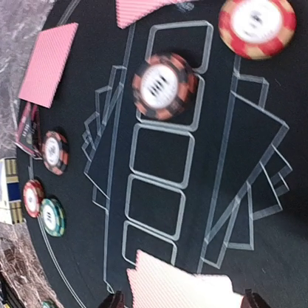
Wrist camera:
left or right of the jaws: the red chip at (257, 26)
Answer:
right
The gripper tips — how far from the dark chip at (165, 86)? I need it in meters.
Answer:
0.12 metres
Determine if the end effector, advanced 0.05 metres along its pointing direction, would still be short of the red chip at (257, 26).
Answer:
yes
Before grasping, in my camera's picture, do I need to go up or down to point straight at the red chip at (257, 26)?
Answer:
up
